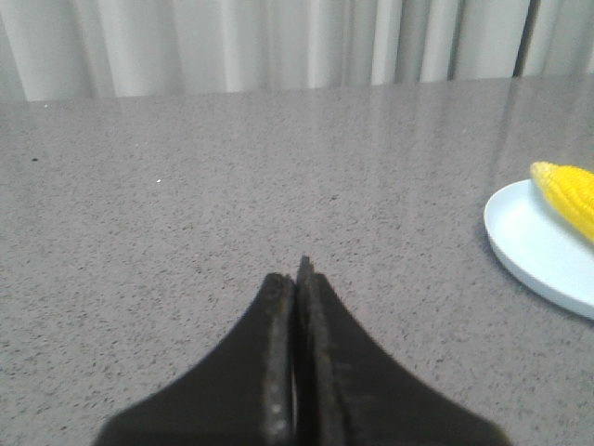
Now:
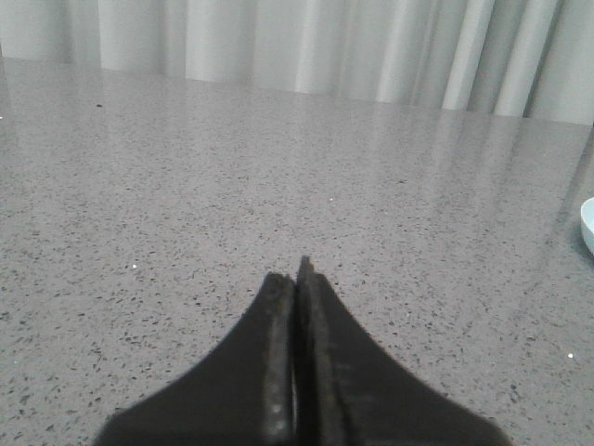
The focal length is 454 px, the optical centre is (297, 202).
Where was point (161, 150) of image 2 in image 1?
[105, 209]
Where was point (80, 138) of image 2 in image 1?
[23, 211]
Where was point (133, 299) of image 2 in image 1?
[106, 401]
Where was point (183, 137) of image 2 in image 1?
[124, 184]
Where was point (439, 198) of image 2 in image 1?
[367, 212]
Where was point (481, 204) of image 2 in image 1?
[404, 211]
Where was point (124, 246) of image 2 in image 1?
[89, 341]
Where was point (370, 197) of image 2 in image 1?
[306, 225]
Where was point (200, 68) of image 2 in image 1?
[128, 84]
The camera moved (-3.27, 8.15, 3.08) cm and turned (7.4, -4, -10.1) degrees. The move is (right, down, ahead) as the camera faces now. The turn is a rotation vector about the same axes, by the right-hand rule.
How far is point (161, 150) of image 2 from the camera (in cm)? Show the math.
In image 1: (105, 209)
Lens distortion: small
Corrected for the turn = (105, 209) rotated by (-7.4, 4, 10.1) degrees = (137, 236)
Shift in y = 236 - 150 = 86 px
Pixels from centre = 236 - 202 = 34 px
Depth = (focal length * move down - pixels from centre * move ahead) / shift = (454 * 8.15 - 34 * 3.08) / 86 = (3700.1 - 104.72) / 86 = 3595.38 / 86 = 41.8 cm
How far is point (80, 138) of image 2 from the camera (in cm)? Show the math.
In image 1: (23, 211)
Lens distortion: small
Corrected for the turn = (23, 211) rotated by (-7.4, 4, 10.1) degrees = (61, 224)
Shift in y = 224 - 138 = 86 px
Pixels from centre = 224 - 202 = 22 px
Depth = (focal length * move down - pixels from centre * move ahead) / shift = (454 * 8.15 - 22 * 3.08) / 86 = (3700.1 - 67.76) / 86 = 3632.34 / 86 = 42.2 cm
